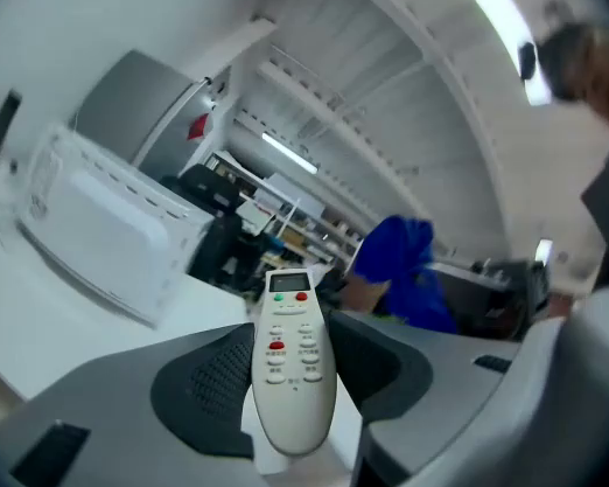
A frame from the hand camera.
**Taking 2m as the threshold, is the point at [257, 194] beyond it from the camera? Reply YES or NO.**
YES

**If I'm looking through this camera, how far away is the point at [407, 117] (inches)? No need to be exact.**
62in, roughly.

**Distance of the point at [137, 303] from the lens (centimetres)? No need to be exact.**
I'd say 26cm.

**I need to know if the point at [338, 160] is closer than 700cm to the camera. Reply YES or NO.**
YES

